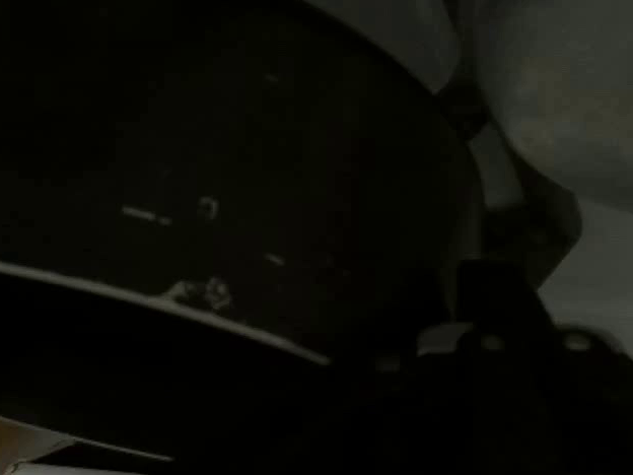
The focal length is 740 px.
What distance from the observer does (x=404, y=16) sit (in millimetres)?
223

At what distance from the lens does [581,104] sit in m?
0.187

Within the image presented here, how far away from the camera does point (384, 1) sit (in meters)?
0.220

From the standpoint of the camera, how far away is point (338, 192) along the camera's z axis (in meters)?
0.137

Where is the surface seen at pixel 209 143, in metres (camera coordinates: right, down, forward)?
(-0.018, -0.016, 0.128)

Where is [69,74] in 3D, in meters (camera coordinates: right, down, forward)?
(-0.042, -0.028, 0.128)

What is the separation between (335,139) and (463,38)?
6.7 centimetres

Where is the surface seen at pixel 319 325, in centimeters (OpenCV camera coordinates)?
(0.1, 1.5, 12.9)

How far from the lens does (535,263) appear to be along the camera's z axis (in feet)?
0.989

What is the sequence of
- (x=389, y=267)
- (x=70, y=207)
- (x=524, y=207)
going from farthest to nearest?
(x=524, y=207), (x=389, y=267), (x=70, y=207)

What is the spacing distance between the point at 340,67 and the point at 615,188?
0.107 m

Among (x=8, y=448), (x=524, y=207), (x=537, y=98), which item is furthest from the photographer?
(x=8, y=448)

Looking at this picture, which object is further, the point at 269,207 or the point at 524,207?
the point at 524,207

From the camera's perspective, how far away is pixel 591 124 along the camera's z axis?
0.192 meters

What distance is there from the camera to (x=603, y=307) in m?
0.351

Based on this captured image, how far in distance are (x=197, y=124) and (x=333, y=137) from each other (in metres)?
0.026

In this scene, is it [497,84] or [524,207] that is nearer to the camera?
[497,84]

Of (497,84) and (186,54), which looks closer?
(186,54)

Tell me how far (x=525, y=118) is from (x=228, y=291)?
11.0 cm

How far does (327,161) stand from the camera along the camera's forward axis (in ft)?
0.450

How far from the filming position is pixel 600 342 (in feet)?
0.418
